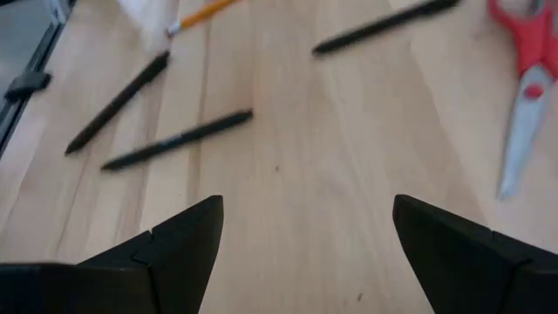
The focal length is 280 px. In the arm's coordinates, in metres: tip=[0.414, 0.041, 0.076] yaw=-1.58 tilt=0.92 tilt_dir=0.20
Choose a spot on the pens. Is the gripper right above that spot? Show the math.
Pens: at (179, 139)
Going straight down, the gripper lands at: (330, 252)
Offset right in the picture ≈ -0.118 m
Offset up in the picture ≈ 0.097 m
Picture right, in the arm's axes = (cos(yaw), sin(yaw)) = (cos(-1.58), sin(-1.58)) = (-0.009, -1.000)
Picture up, in the arm's axes = (-sin(yaw), cos(yaw)) = (1.000, -0.009)
Move = offset right * picture right + offset up * picture up = -0.118 * (-0.009, -1.000) + 0.097 * (1.000, -0.009) = (0.098, 0.117) m
Target = tip + move = (0.414, 0.041) + (0.098, 0.117) = (0.512, 0.158) m
Length of the move = sqrt(0.098^2 + 0.117^2) = 0.153 m
Lined up (within 0.02 m)? 0.153 >= 0.02, so no
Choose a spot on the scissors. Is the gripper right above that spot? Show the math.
Scissors: at (523, 87)
Going straight down, the gripper lands at: (330, 252)
Offset right in the picture ≈ 0.142 m
Offset up in the picture ≈ 0.101 m
Picture right, in the arm's axes = (cos(yaw), sin(yaw)) = (cos(-1.58), sin(-1.58)) = (-0.009, -1.000)
Picture up, in the arm's axes = (-sin(yaw), cos(yaw)) = (1.000, -0.009)
Move = offset right * picture right + offset up * picture up = 0.142 * (-0.009, -1.000) + 0.101 * (1.000, -0.009) = (0.100, -0.143) m
Target = tip + move = (0.414, 0.041) + (0.100, -0.143) = (0.514, -0.102) m
Length of the move = sqrt(0.100^2 + (-0.143)^2) = 0.174 m
Lined up (within 0.02 m)? 0.174 >= 0.02, so no
